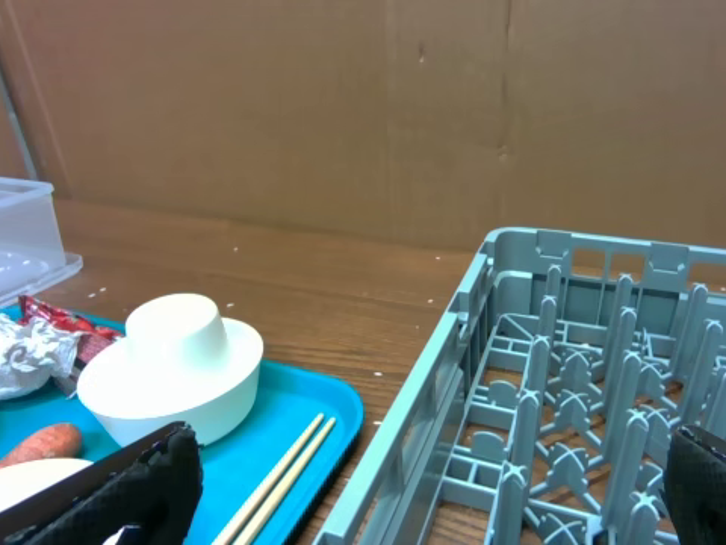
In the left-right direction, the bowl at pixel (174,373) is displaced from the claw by 170 mm left.
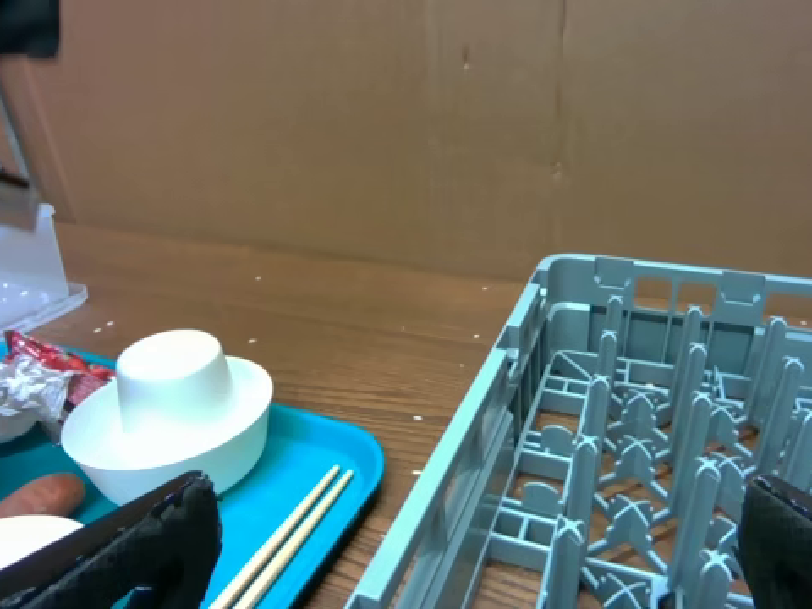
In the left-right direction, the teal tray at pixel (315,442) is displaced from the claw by 116 mm left.
